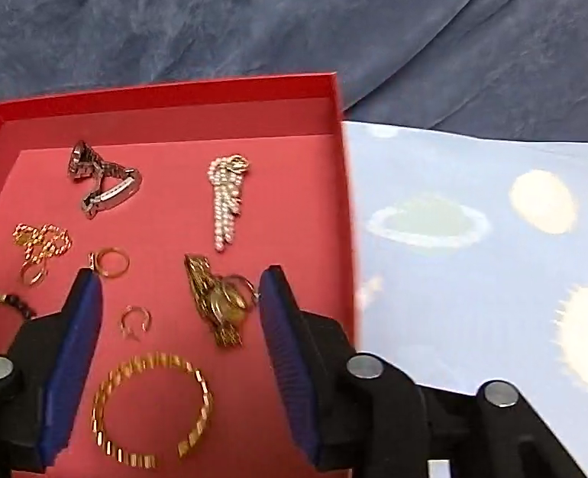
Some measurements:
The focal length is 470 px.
Operator: Report the depth value at the spot at (489,349). Measure in centimetres. Just the number.
Robot: 22.2
Operator: If you measured from the camera, how much farther would the spot at (335,33) be than the spot at (161,111), in centimetres? Just the number.
Robot: 35.7
Operator: Depth to the spot at (398,130), please. Measure in centimetres. Just the number.
Robot: 30.1
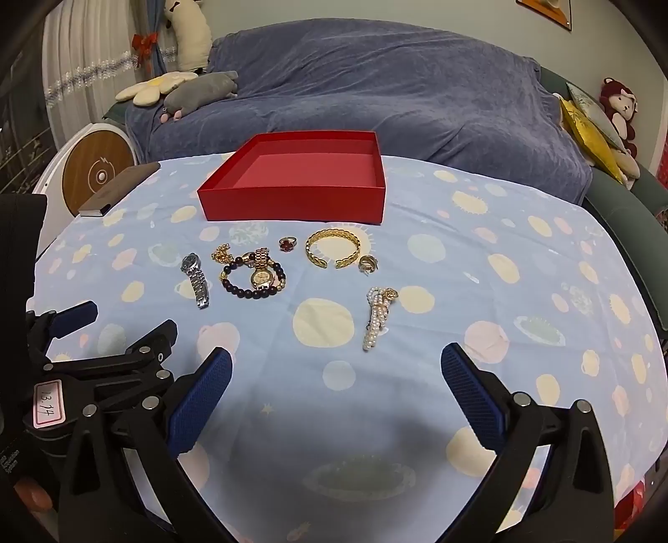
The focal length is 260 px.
Operator: Report the depth value at the spot at (126,238). Measure in centimetres. Just the number.
Robot: 30.7
Operator: If you measured from the camera, how much farther would the spot at (289,183) be than the spot at (537,268), in centimetres? Just the number.
Robot: 12.9
Operator: Depth to the spot at (374,463), please. Measure in centimetres. Just the number.
Robot: 13.6
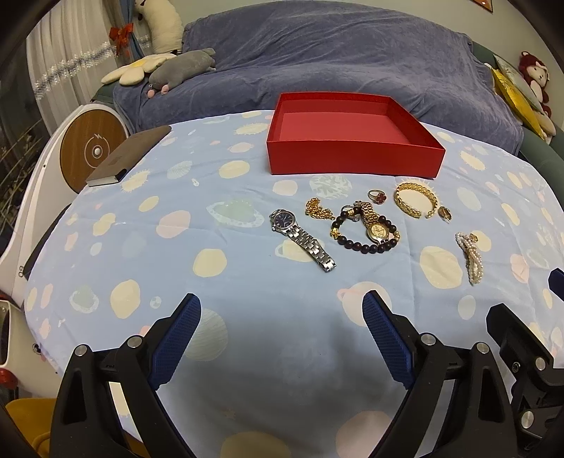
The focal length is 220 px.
Operator: Report the depth value at the spot at (264,50). Measure in centimetres. Just the number.
Robot: 91.0
Operator: If you measured from the camera, how much farther would the spot at (397,240) be than the spot at (260,321), in centimetres? Just the number.
Robot: 3.3
Operator: Depth to the spot at (180,396), please. Measure in centimetres. Just the number.
Robot: 12.3
